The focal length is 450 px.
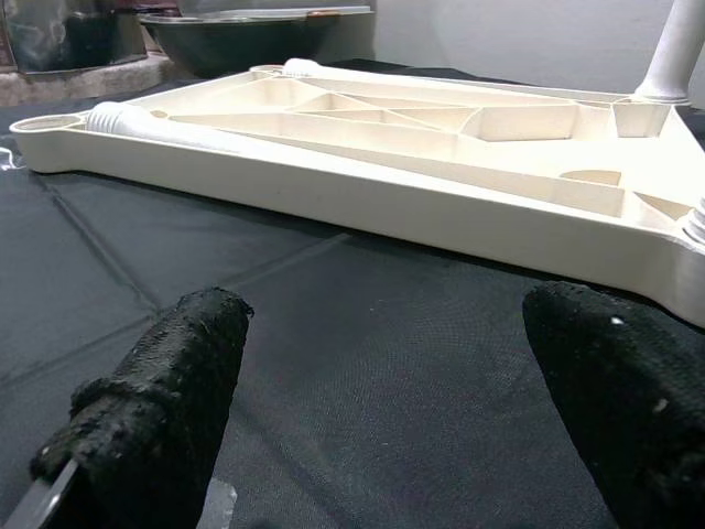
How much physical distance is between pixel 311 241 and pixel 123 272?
106 mm

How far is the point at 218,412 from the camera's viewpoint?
0.08 meters

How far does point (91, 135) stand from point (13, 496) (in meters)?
0.30

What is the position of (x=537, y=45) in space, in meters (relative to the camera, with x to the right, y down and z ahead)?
(0.288, -0.346, 0.718)

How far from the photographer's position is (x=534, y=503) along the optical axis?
0.434 ft

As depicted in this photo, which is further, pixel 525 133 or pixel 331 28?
pixel 331 28

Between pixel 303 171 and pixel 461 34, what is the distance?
25.96 inches

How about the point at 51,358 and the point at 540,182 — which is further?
the point at 540,182

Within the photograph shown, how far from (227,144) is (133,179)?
9.9 centimetres

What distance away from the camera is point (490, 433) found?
154mm

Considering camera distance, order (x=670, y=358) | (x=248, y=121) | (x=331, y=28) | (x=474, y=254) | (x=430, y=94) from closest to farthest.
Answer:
(x=670, y=358) → (x=474, y=254) → (x=248, y=121) → (x=430, y=94) → (x=331, y=28)

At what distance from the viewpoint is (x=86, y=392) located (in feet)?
0.20

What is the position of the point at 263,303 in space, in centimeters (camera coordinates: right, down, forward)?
(-4.6, 2.1, 22.0)

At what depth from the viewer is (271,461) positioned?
5.74 inches

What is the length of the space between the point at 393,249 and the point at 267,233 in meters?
0.08

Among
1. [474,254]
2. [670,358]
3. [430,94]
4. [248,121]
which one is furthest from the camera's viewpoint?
[430,94]

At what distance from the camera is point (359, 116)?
1.367 ft

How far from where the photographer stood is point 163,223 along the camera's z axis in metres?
0.29

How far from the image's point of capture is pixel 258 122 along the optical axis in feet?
1.32

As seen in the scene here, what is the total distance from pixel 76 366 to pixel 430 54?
2.745ft

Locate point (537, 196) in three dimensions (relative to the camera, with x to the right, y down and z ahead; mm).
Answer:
(104, -37, 261)

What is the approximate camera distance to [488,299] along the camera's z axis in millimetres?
222

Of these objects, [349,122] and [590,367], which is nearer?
[590,367]
